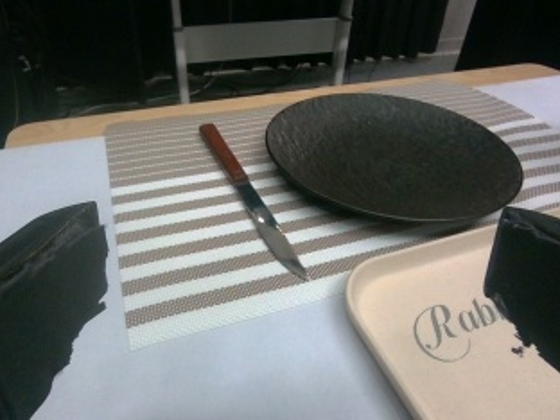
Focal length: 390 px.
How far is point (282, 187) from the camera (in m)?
0.316
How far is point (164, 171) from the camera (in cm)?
33.3
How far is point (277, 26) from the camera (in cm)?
169.2
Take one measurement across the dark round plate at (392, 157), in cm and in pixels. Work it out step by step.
True size: about 20.2 cm
Edges: (265, 139), (521, 176)
Size in the image = sqrt((521 - 265)^2 + (176 - 139)^2) = 259 px
